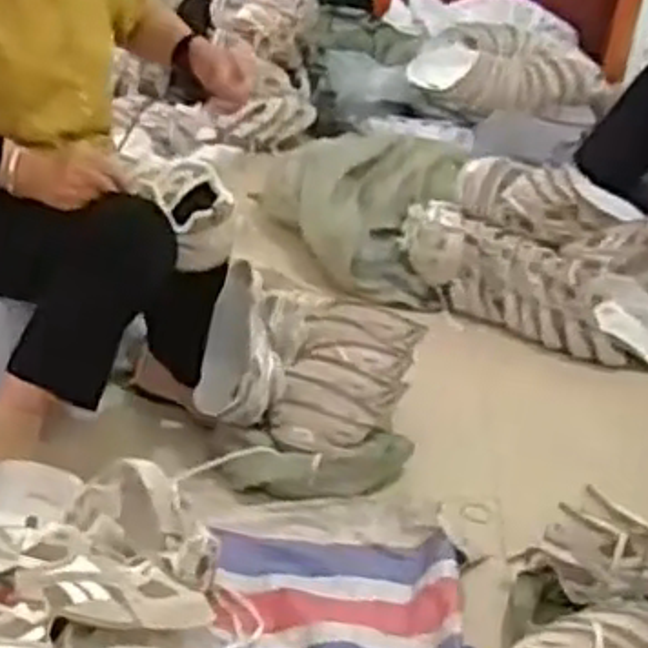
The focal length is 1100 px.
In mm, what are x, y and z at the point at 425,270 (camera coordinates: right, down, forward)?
(193, -97, 2181)

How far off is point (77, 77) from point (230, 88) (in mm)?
208

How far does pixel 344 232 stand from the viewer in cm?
223.1

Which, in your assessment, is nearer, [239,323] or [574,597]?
[574,597]

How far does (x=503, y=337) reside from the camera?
210.0 centimetres

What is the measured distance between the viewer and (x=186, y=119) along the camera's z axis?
9.084ft

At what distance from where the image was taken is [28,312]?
56.58 inches

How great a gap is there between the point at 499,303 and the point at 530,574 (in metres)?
0.808

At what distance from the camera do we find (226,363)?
1.578 m

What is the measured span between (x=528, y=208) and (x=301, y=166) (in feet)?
1.601

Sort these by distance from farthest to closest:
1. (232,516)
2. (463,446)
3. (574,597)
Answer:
(463,446)
(232,516)
(574,597)

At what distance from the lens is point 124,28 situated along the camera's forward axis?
66.23 inches

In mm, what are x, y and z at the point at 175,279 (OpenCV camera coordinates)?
(-211, -60, 1588)

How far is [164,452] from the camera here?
5.327ft

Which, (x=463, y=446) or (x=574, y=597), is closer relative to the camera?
(x=574, y=597)

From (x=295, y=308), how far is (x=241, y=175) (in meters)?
1.022

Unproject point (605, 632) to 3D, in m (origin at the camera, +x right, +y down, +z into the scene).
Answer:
(0.277, 0.303, 1.070)

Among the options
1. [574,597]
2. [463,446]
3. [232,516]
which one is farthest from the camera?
[463,446]

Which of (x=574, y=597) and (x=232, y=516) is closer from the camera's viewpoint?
(x=574, y=597)

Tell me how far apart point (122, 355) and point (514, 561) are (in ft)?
2.333

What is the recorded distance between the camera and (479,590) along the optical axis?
1.376 metres

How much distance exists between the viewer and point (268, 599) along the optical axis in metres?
1.310

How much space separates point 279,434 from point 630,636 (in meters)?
0.660
